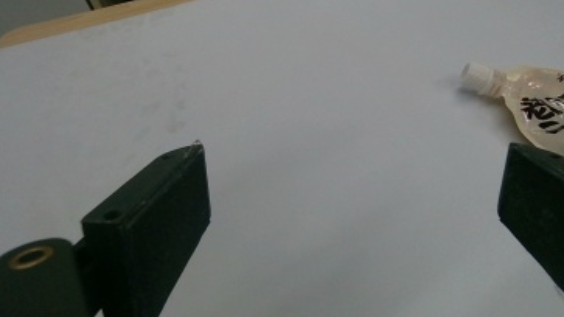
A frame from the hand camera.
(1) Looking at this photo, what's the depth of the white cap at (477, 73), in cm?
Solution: 23.0 cm.
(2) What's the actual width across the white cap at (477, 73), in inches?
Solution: 0.8 in.
